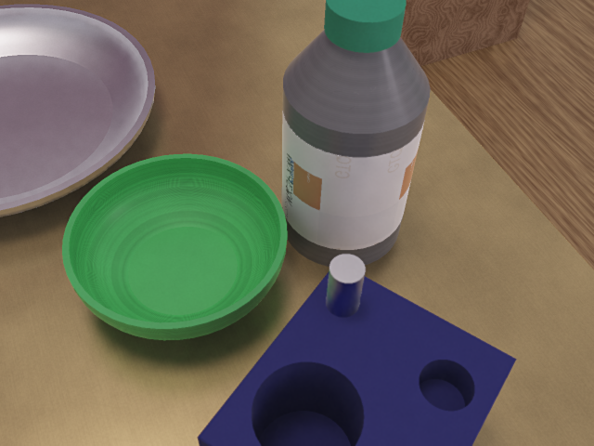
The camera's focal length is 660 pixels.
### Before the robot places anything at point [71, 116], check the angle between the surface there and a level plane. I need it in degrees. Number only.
0

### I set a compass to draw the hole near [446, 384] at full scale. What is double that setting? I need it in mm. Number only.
19

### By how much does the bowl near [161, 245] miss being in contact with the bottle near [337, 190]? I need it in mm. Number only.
4

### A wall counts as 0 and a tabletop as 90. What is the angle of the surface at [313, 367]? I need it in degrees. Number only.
0

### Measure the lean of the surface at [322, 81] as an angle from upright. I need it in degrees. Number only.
35

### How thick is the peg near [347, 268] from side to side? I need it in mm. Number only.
13

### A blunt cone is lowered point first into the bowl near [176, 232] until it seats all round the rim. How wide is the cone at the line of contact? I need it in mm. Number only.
95

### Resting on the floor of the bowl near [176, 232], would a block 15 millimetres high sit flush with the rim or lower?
Yes.

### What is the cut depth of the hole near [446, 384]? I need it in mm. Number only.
15

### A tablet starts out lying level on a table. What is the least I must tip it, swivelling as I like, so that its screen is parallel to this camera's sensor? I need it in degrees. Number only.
40

